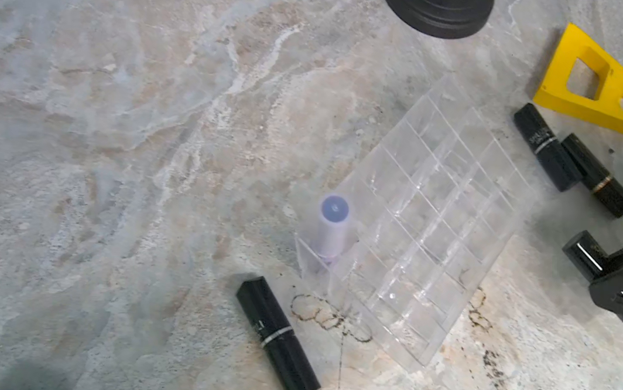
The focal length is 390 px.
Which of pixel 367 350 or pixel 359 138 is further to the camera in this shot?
pixel 359 138

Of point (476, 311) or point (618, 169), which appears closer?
point (476, 311)

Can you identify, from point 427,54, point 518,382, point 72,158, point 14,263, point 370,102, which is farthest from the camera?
point 427,54

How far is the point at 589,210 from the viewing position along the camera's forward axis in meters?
0.295

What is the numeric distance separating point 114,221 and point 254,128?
109 millimetres

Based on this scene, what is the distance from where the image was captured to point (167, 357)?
0.251m

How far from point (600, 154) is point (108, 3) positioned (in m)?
0.422

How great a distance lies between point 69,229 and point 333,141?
178 millimetres

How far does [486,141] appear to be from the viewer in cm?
32.3

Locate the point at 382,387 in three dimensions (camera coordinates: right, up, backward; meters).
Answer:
(0.045, -0.116, -0.239)

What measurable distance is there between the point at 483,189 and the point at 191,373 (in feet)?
0.792

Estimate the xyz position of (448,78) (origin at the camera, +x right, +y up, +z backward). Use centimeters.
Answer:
(12.3, 9.6, -34.9)

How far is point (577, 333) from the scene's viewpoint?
0.249m

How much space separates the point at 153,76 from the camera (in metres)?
0.341

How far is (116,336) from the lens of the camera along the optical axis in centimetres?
25.7

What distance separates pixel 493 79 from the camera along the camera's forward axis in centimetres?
35.2

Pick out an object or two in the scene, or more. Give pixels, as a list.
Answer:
- pale lilac lipstick tube [331, 221]
- clear plastic gridded organizer [432, 218]

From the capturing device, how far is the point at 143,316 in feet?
0.860
